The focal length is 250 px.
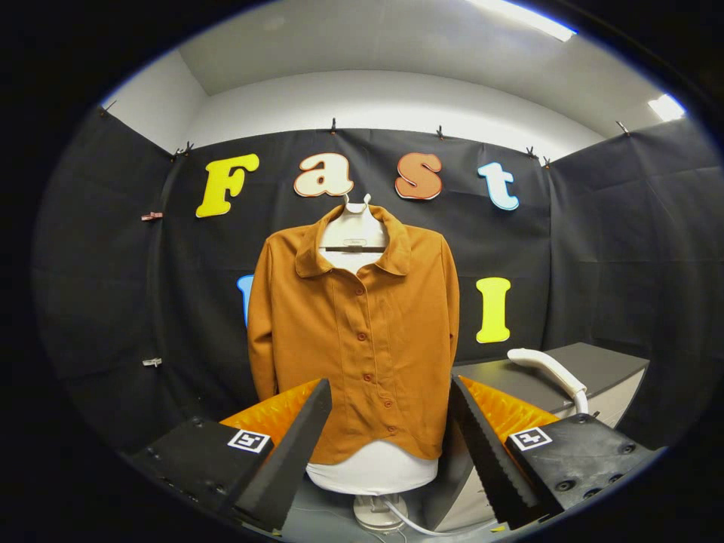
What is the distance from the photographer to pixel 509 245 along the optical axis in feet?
3.260

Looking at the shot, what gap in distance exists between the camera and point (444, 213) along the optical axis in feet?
3.190

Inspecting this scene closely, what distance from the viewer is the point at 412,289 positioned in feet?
1.565

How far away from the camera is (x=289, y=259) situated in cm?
47.4

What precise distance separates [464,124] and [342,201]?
880mm

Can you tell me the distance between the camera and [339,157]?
92.3 cm

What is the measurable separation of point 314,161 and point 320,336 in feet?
2.653

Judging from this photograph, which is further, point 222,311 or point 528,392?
point 222,311

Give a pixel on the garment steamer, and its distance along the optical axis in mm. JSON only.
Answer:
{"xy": [548, 369], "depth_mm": 392}

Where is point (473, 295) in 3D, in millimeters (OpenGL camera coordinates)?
(465, -113, -958)

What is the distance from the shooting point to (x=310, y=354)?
17.55 inches

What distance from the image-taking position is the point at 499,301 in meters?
0.968

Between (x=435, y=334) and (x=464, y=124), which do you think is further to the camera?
(x=464, y=124)

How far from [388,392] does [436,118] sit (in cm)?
137.5

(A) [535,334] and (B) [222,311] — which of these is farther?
(A) [535,334]

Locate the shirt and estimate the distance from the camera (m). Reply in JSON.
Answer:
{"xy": [356, 339], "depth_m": 0.457}

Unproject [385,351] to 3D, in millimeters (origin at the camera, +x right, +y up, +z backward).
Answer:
(42, -176, -454)

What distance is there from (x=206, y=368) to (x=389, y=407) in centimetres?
83.3

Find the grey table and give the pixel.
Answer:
(612,366)

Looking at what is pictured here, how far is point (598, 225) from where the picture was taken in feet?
2.505
